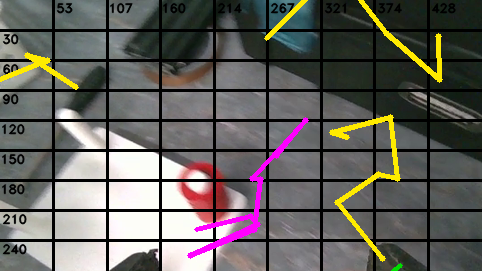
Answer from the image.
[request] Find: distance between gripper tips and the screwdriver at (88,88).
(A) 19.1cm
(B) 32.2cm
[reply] B
